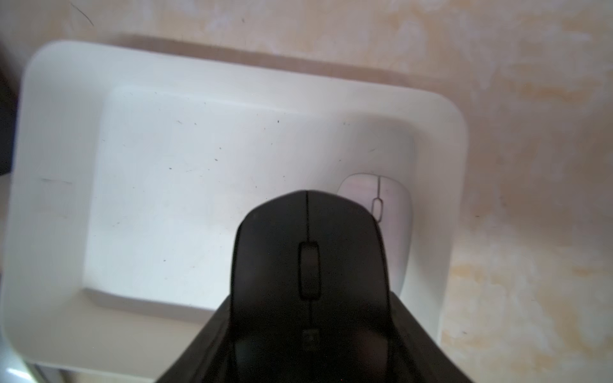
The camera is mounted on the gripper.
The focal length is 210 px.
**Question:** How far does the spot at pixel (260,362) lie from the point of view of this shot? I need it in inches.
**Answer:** 2.5 inches.

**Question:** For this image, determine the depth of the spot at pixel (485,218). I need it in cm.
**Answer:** 16.9 centimetres.

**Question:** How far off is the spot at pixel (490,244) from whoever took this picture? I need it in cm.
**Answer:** 16.9 centimetres.

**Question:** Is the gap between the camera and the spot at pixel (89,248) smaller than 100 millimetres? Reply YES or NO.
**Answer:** NO.

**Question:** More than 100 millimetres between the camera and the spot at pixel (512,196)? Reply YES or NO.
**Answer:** YES.

